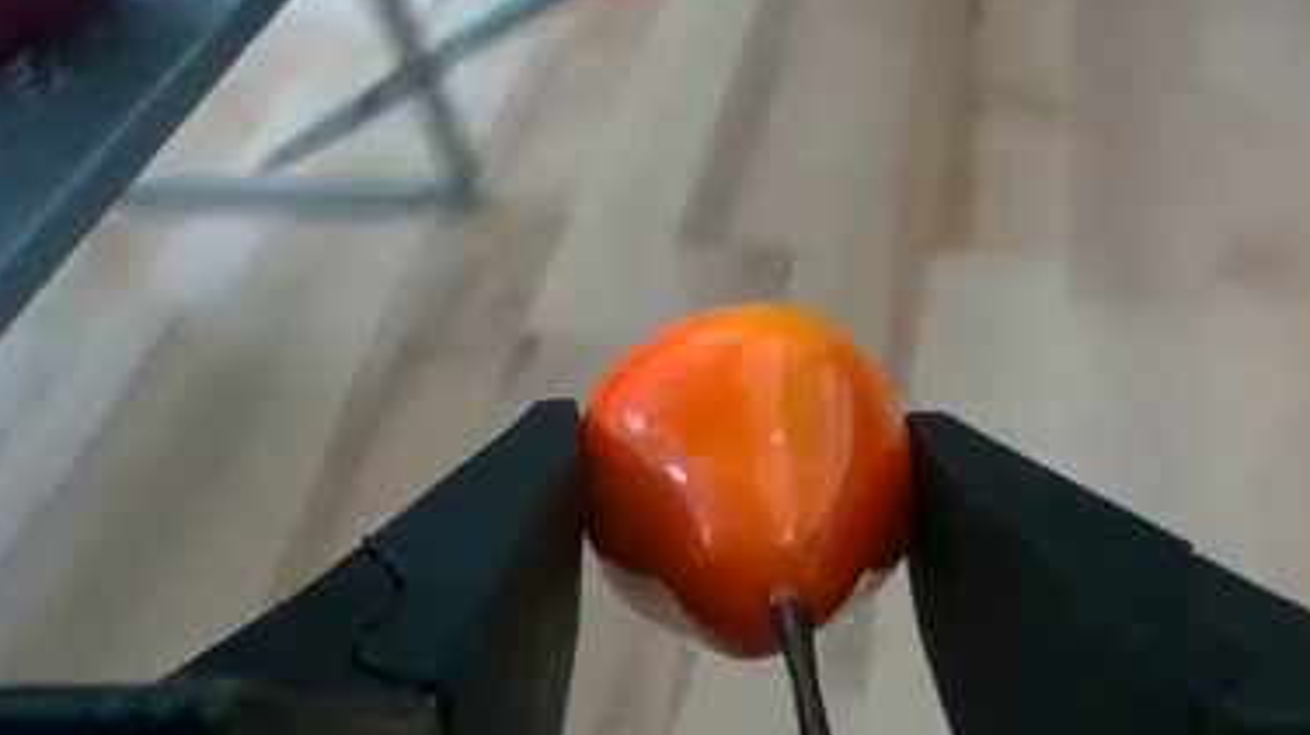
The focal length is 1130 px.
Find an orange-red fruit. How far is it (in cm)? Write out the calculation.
Pixel: (743, 468)
Edge pixels: (671, 628), (895, 404)
Span in the image = √((895 - 671)² + (628 - 404)²) = 317 px
Physical span ≈ 2.6 cm
Distance = focal length · physical span / span in the image = 1130 · 2.6 / 317 = 9.3 cm
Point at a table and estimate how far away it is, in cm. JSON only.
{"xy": [1259, 322], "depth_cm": 32.3}
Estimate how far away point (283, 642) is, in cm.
6.2
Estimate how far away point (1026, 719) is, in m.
0.079
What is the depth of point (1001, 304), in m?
0.349
